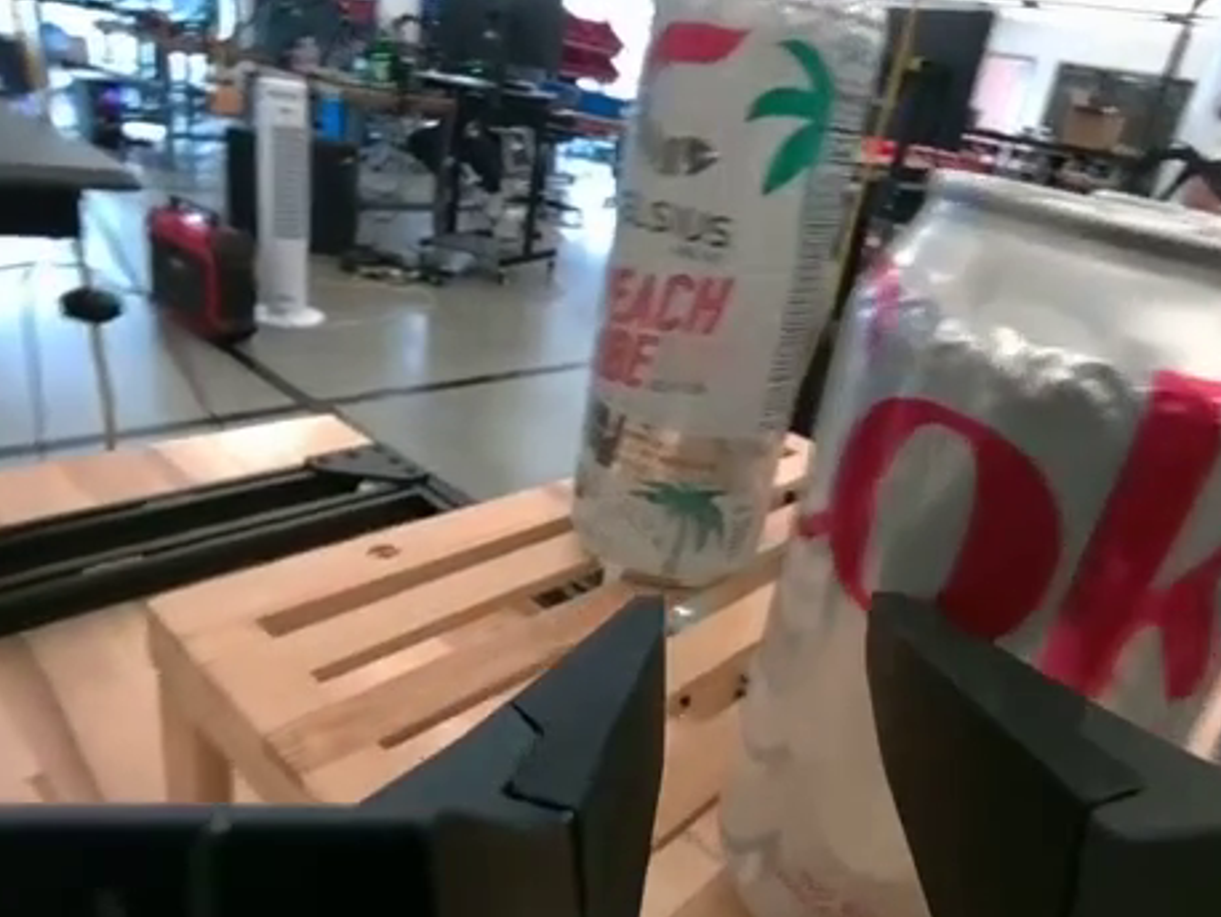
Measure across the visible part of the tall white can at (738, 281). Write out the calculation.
Real size ≈ 5.7 cm
Endpoints: (612, 257), (829, 300)
Apparent size = √((829 − 612)² + (300 − 257)²) = 221 px
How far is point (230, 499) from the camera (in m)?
0.54
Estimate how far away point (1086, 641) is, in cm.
10.6
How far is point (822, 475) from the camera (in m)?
0.12
